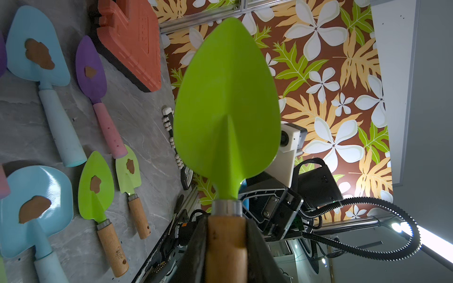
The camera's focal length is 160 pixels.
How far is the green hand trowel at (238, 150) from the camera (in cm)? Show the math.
Actual size: about 6.3 cm
Edge pixels: (178, 150), (277, 150)
Size in the image = 277 - 178 = 99 px
Distance = focal length * actual size / size in the image = 160 * 6.3 / 99 = 10.2 cm
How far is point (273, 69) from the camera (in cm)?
74.3
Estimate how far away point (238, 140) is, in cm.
10.3
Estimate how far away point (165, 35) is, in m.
0.774
